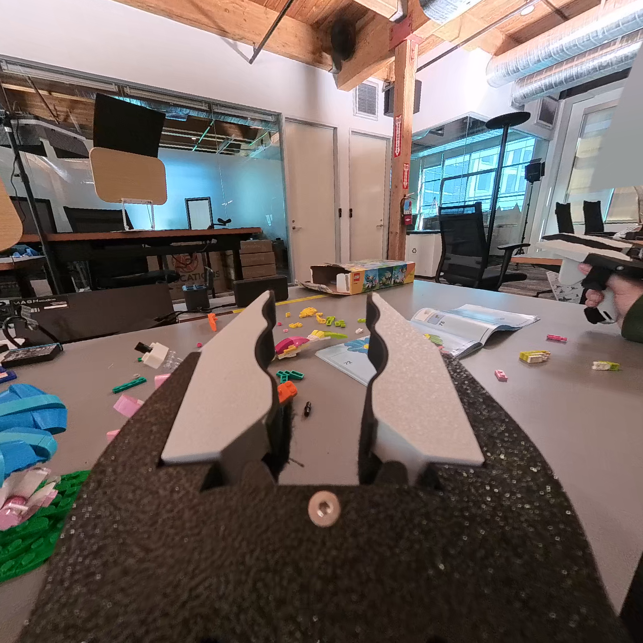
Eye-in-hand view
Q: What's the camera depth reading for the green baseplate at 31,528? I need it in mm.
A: 148 mm
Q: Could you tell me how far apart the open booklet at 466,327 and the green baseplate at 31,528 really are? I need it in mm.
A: 468 mm
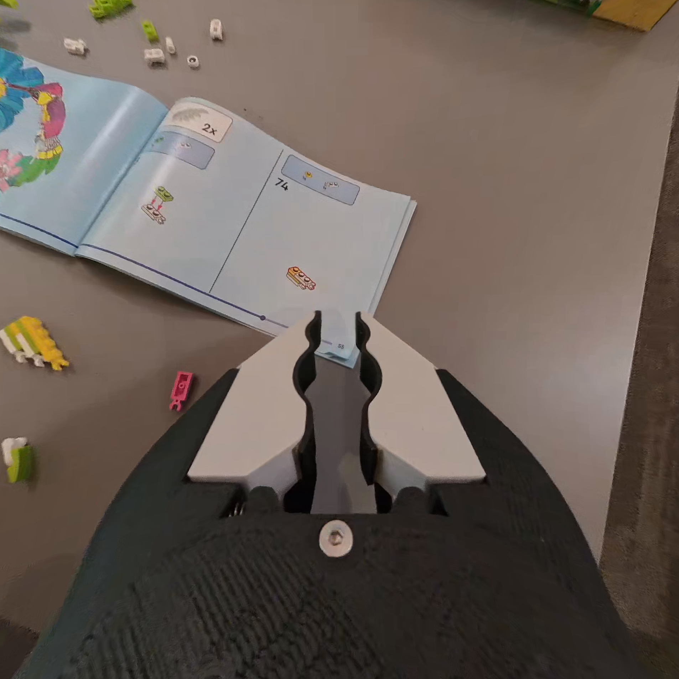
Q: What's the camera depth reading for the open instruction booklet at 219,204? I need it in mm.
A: 189 mm
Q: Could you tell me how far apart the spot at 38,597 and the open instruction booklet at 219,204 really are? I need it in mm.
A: 234 mm
